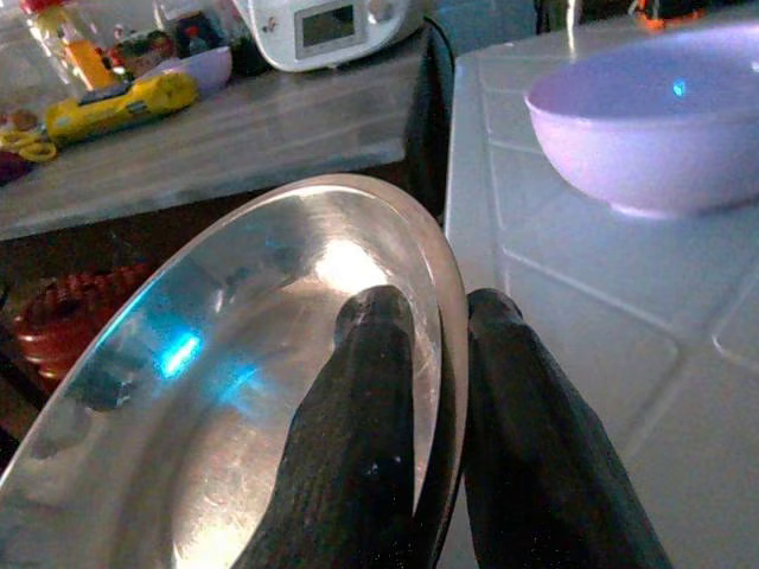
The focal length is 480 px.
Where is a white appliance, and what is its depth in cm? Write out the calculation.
Pixel: (301, 34)
Edges: (254, 35), (406, 35)
Apparent span = 406 − 254 = 152 px
Physical span ≈ 24.7 cm
Depth = focal length × physical span / apparent span = 480 × 24.7 / 152 = 78.0 cm
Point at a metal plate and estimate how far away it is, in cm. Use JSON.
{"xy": [146, 465], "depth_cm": 16.6}
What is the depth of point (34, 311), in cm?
92.9
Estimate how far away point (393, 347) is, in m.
0.07
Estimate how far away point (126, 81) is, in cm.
96.8
